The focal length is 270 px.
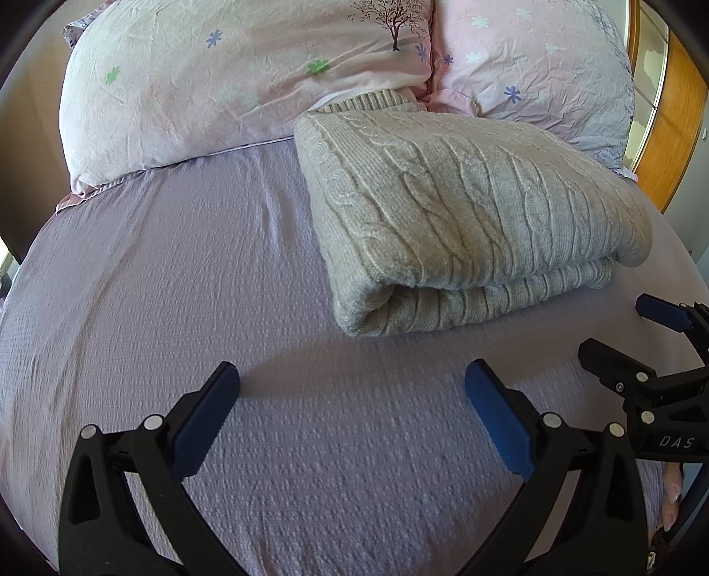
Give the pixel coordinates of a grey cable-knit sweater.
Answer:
(470, 213)

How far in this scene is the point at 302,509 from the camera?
0.247 ft

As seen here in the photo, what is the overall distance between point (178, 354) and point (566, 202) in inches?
8.12

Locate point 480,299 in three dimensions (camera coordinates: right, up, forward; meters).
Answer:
(0.057, -0.004, 0.113)

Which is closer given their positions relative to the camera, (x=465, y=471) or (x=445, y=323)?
(x=465, y=471)

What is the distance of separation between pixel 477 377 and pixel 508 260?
0.050m

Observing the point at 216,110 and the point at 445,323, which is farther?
the point at 216,110

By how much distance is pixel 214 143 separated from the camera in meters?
0.227

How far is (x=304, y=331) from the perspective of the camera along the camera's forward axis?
0.401 feet

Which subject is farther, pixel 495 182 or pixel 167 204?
pixel 167 204

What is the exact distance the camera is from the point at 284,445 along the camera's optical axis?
0.299 feet

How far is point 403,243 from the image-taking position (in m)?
0.090

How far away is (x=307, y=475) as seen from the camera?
8.4 centimetres

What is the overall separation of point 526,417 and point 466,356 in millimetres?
50

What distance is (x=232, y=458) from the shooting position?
0.281 feet

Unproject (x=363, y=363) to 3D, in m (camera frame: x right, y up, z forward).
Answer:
(0.004, -0.031, 0.114)

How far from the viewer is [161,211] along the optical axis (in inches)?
7.22

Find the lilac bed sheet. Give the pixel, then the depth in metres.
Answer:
[177,310], 0.127 metres

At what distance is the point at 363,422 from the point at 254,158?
0.790ft
